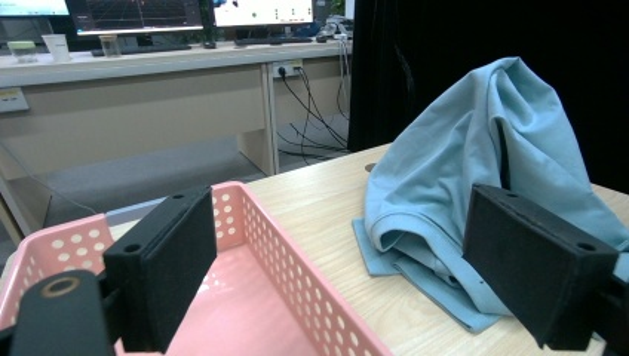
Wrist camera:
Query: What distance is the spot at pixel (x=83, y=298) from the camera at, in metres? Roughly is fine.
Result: 0.05 m
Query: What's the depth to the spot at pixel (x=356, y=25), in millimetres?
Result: 1500 mm
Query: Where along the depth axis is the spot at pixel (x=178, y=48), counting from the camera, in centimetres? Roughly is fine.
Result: 165 cm
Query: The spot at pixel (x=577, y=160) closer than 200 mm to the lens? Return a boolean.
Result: false
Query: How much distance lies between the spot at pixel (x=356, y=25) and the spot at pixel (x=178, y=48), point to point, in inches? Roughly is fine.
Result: 36 in
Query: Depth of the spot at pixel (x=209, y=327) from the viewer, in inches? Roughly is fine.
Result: 12 in
